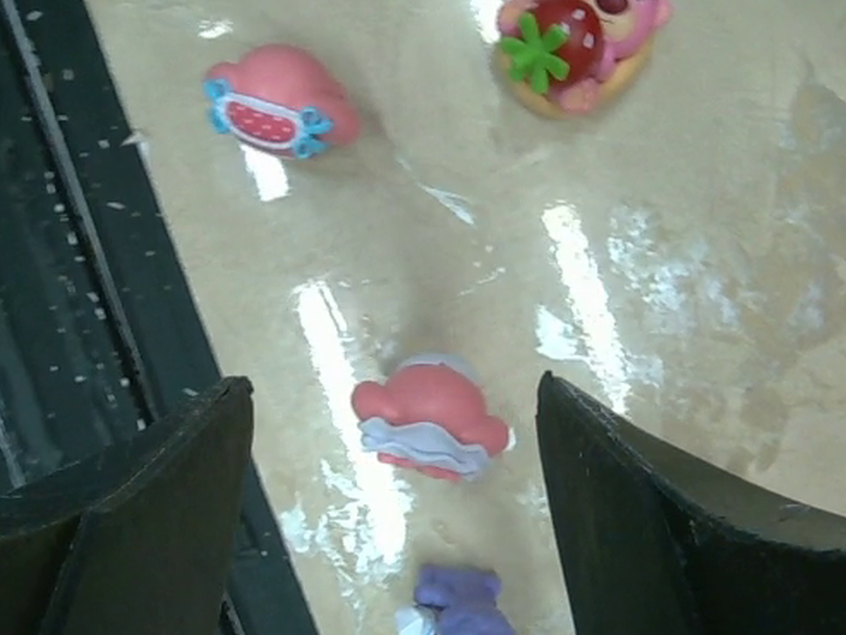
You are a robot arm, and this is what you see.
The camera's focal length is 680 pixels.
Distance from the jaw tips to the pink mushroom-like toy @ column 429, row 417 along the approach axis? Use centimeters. 3.8 cm
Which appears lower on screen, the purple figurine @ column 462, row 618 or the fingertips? the purple figurine @ column 462, row 618
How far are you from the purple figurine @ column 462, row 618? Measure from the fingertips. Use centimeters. 14.3 cm
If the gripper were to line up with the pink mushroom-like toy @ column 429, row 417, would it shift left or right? right
